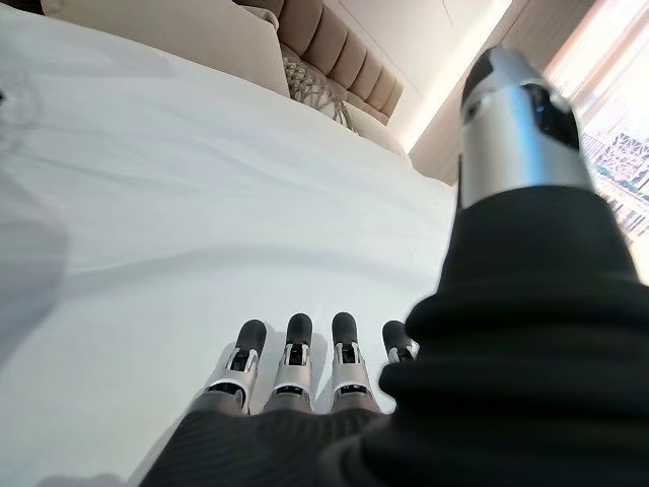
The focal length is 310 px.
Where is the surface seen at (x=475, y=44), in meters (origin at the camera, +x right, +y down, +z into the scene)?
(0.969, -1.309, 1.993)

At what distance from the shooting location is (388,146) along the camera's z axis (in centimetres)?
141.2

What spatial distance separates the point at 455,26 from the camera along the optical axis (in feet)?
5.924

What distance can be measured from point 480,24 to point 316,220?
2321mm

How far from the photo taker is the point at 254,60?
83.7 cm

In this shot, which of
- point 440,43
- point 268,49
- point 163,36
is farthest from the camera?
point 440,43

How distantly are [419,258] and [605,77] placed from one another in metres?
2.622

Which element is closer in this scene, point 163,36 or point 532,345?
point 532,345

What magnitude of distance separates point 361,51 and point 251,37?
75.9 centimetres

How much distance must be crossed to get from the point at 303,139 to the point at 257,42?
0.630 metres

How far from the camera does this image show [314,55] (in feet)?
4.184

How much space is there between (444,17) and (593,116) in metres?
1.194

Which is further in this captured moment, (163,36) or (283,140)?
(163,36)

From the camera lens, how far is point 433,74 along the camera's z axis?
6.546ft

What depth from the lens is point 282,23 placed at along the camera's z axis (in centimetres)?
109.3

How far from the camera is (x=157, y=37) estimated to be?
1.997 ft

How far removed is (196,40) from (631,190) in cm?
252.3

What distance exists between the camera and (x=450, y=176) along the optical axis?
247.9cm

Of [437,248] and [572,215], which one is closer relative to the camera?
[572,215]

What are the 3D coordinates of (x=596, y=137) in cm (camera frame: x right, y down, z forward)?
(176.3, -72.8, 202.7)

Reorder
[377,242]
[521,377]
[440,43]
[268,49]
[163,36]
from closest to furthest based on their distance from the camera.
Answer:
[521,377]
[377,242]
[163,36]
[268,49]
[440,43]

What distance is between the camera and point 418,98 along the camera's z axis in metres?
2.073

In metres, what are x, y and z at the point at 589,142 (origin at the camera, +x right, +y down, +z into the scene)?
(1.738, -0.703, 2.053)
